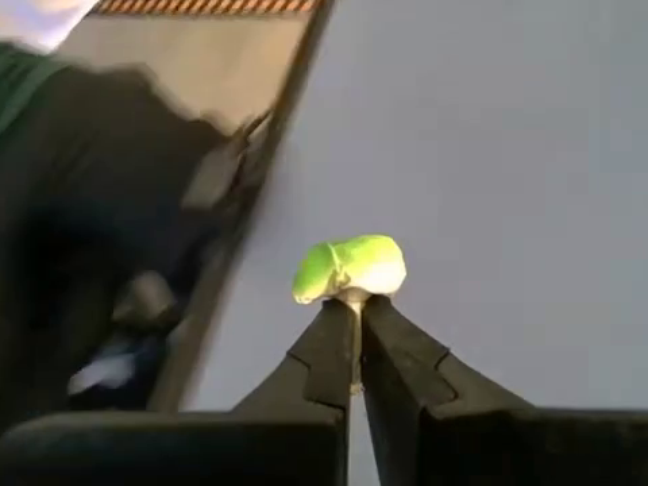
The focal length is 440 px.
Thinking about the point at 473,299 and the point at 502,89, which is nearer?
the point at 473,299

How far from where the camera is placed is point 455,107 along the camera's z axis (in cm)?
35.3

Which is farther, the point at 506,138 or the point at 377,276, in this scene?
the point at 506,138

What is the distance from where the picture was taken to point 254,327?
0.967ft

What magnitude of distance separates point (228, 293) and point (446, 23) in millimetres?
304

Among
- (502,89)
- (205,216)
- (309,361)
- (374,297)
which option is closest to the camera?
(309,361)

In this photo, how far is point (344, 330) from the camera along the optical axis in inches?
3.24

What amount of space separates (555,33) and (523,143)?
0.117 metres

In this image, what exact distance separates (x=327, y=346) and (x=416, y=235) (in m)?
0.238

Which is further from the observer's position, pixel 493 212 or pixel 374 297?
pixel 493 212

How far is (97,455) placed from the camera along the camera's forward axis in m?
0.034

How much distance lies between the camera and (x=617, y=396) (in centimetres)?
23.8

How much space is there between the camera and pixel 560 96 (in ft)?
1.114

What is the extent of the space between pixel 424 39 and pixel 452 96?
0.235 ft

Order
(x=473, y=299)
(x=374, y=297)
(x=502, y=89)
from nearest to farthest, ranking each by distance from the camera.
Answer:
1. (x=374, y=297)
2. (x=473, y=299)
3. (x=502, y=89)

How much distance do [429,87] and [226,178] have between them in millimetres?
189

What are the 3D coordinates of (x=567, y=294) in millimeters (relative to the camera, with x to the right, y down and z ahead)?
(145, 31, 264)

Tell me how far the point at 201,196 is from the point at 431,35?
0.834 feet

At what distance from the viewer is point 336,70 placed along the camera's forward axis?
396mm

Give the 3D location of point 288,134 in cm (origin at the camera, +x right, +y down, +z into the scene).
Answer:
(-3.1, -9.2, 37.3)

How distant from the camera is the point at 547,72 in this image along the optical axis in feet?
1.155

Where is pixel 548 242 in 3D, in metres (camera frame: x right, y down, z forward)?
(0.143, 0.000, 0.282)

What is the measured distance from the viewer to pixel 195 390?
0.284 metres
